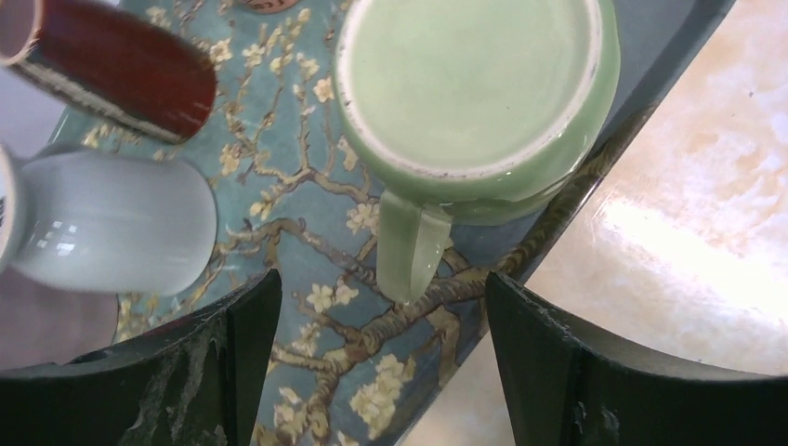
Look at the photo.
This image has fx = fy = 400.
Quick one: left or right to back the gripper off from the flowered tray near (280, 186)?
right

Which object is closer to the gripper's fingertips in 3D space, the dark red cup near (111, 78) or the white cup near (102, 224)?
the white cup

Which way, closer to the camera or farther from it, must the pale green mug be carried to arrive at the flowered tray near (280, 186)?
farther

